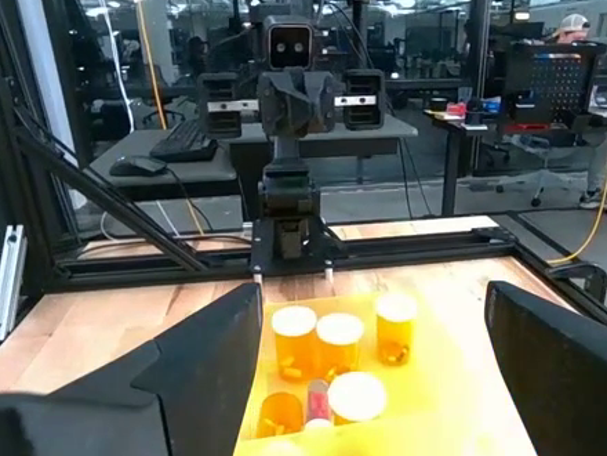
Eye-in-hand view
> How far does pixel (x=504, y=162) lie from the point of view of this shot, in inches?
135.8 in.
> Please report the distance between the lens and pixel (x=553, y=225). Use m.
2.775 m.
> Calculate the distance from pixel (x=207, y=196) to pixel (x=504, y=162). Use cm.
309.0 cm.
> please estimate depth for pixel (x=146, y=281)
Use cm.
65.5 cm.
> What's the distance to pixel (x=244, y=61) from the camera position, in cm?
45.9 cm.
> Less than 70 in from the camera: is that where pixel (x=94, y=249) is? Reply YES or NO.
YES.
